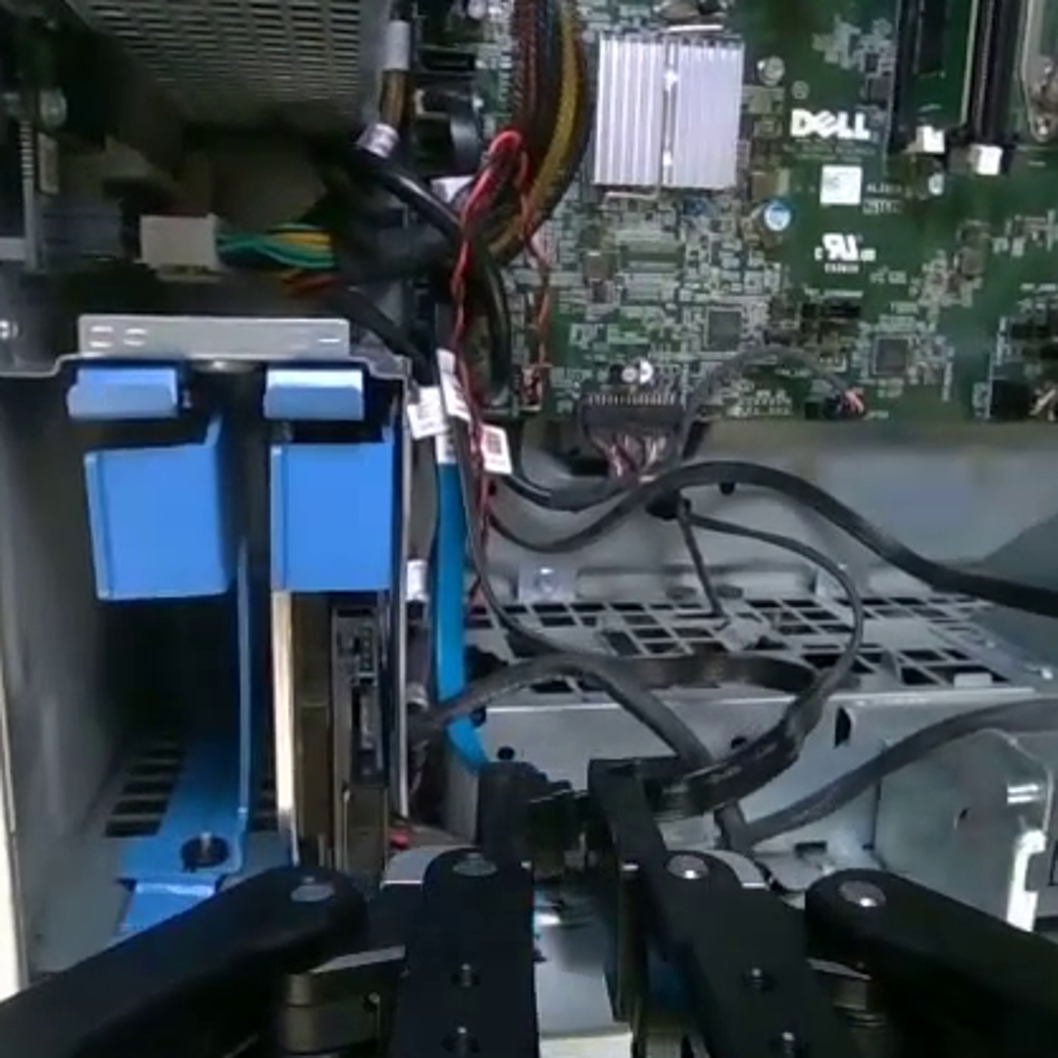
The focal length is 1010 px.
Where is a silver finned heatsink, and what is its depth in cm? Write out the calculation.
Pixel: (669, 87)
Edge pixels: (669, 36), (669, 188)
Span in the image = 188 - 36 = 152 px
Physical span ≈ 4.3 cm
Depth = focal length · physical span / span in the image = 1010 · 4.3 / 152 = 28.6 cm
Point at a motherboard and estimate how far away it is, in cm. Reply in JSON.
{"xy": [945, 158], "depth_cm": 30.1}
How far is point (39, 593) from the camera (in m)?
0.187
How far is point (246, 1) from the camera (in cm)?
15.9
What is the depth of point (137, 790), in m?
0.249
